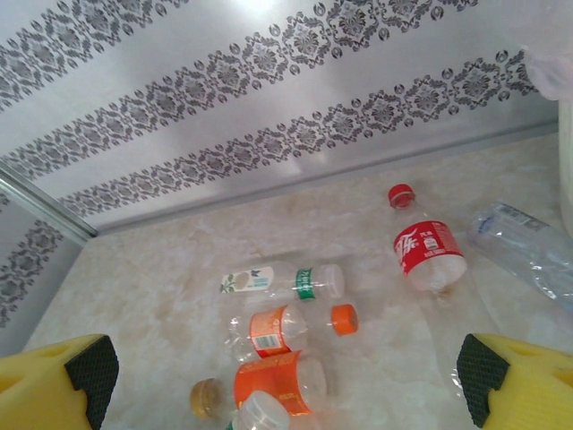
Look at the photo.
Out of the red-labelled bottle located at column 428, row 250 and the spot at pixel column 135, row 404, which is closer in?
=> the red-labelled bottle located at column 428, row 250
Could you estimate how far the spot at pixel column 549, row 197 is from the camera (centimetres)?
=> The depth is 38.3 cm.
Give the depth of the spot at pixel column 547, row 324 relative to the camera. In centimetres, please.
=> The depth is 31.4 cm.
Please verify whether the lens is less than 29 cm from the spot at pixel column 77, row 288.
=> no
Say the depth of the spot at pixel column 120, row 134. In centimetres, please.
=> About 60.9 cm from the camera.
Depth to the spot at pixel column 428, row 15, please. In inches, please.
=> It's about 15.4 in away.
